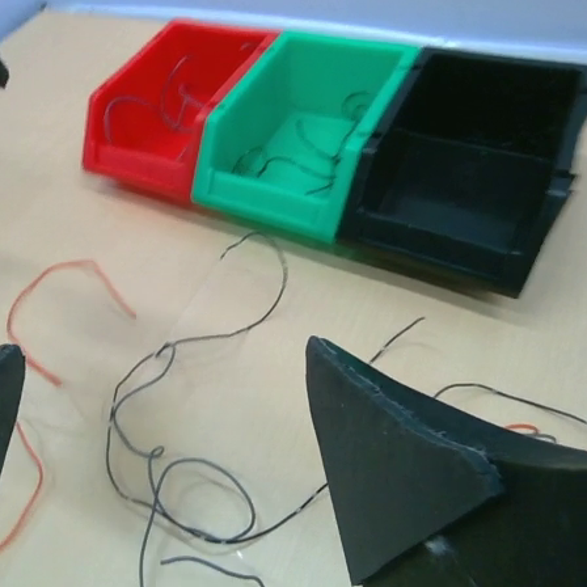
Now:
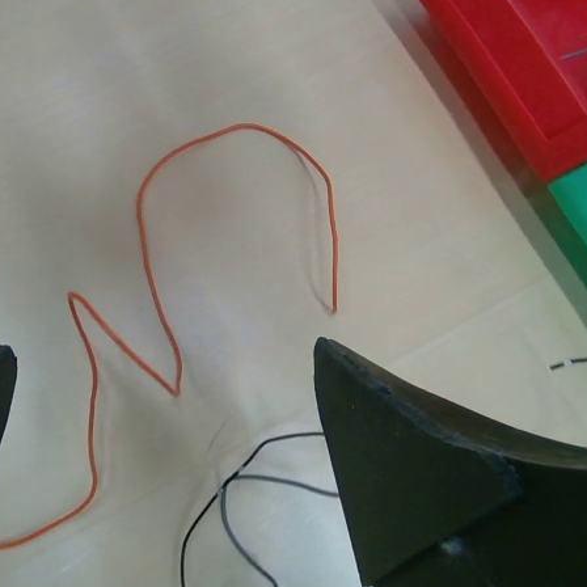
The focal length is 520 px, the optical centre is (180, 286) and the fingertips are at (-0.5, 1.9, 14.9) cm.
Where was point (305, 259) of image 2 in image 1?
[108, 306]
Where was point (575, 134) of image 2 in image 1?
[184, 173]
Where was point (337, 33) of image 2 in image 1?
[75, 210]
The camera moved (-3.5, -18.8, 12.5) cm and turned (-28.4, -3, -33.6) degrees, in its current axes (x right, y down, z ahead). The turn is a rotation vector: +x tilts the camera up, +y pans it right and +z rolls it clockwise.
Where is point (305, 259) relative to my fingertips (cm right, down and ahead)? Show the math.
Same point in image 1: (108, 306)
Lens distortion: small
Without the rotation = (108, 306) rotated by (28.4, 3, 33.6) degrees = (209, 4)
Disparity in y = 4 − 259 = -255 px
Pixels from centre = 4 − 286 = -282 px
Depth = (focal length × move down − pixels from centre × move ahead) ÷ disparity = (520 × (-18.8) − (-282) × 12.5) ÷ (-255) = (-9776 − (-3525)) ÷ (-255) = -6251 ÷ (-255) = 24.5 cm
Right of the camera = (x − centre x) × depth ÷ focal length = (305 − 180) × 24.5 ÷ 520 = 5.9 cm
Down from the camera = (y − centre y) × depth ÷ focal length = (259 − 286) × 24.5 ÷ 520 = -1.3 cm
From the fingertips = (right, down, depth) − fingertips = (5.9, -1.3, 24.5) − (-0.5, 1.9, 14.9) = (6.4, -3.2, 9.6) cm
Between the fingers? no
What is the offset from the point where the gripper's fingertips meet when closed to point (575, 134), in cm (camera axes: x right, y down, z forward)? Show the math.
Same point in image 1: (184, 173)
Lens distortion: small
Without the rotation = (184, 173) rotated by (28.4, 3, 33.6) degrees = (383, -104)
Disparity in y = -104 − 134 = -238 px
Pixels from centre = -104 − 286 = -390 px
Depth = (focal length × move down − pixels from centre × move ahead) ÷ disparity = (520 × (-18.8) − (-390) × 12.5) ÷ (-238) = (-9776 − (-4875)) ÷ (-238) = -4901 ÷ (-238) = 20.6 cm
Right of the camera ≈ 15.9 cm
Down from the camera ≈ -6.1 cm
From the fingertips = (right, down, depth) − fingertips = (15.9, -6.1, 20.6) − (-0.5, 1.9, 14.9) = (16.4, -8.0, 5.7) cm
Between the fingers? no
